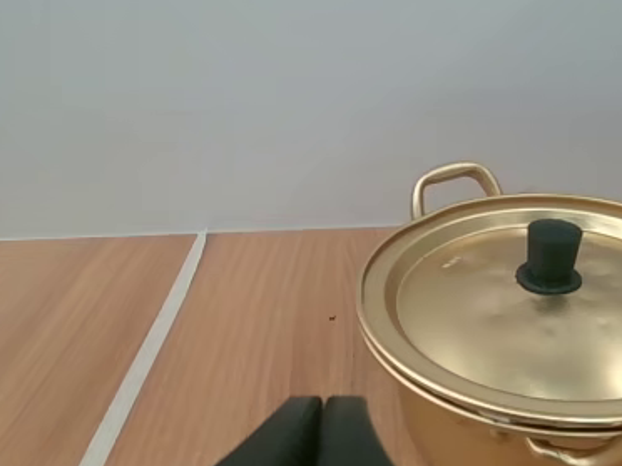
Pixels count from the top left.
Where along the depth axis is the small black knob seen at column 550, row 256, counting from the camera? approximately 10.1 inches
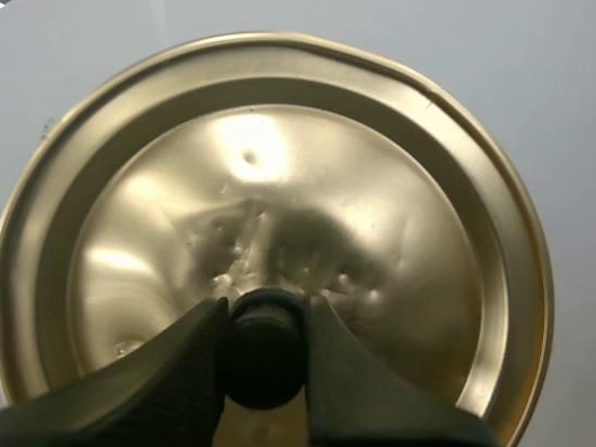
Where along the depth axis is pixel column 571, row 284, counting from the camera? approximately 16.0 inches
